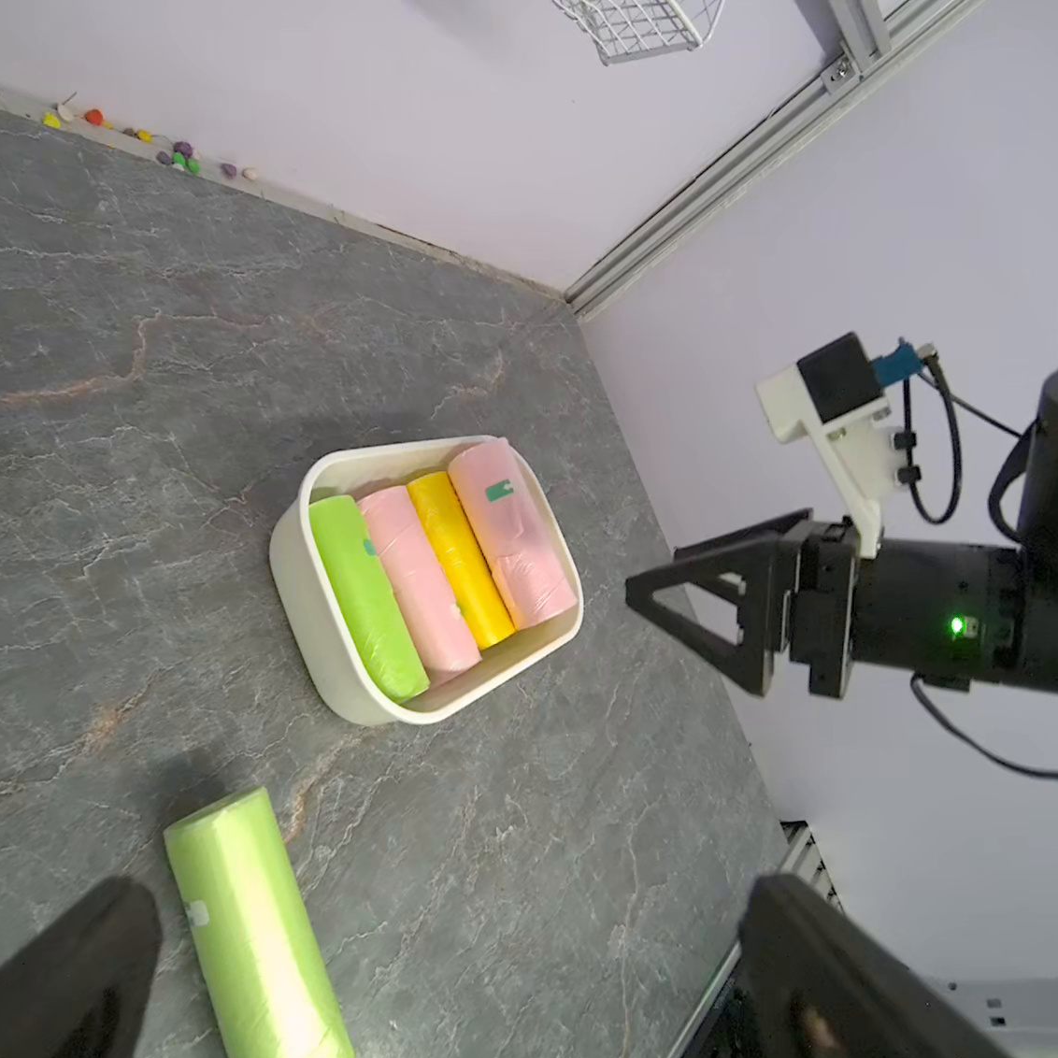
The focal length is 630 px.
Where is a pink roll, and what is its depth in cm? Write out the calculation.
Position in the image: (440, 633)
Endpoints: (376, 491), (458, 673)
Apparent size = sqrt((458 - 376)**2 + (673 - 491)**2) = 200 px
Real size ~ 12.4 cm
Depth = focal length * real size / apparent size = 630 * 12.4 / 200 = 39.1 cm
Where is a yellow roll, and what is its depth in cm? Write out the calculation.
Position in the image: (434, 496)
Endpoints: (425, 477), (498, 642)
Apparent size = sqrt((498 - 425)**2 + (642 - 477)**2) = 180 px
Real size ~ 12.0 cm
Depth = focal length * real size / apparent size = 630 * 12.0 / 180 = 42.0 cm
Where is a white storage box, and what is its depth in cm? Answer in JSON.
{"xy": [365, 469], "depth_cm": 40.2}
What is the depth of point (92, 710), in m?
0.31
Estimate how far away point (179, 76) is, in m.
0.45
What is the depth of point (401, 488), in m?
0.43
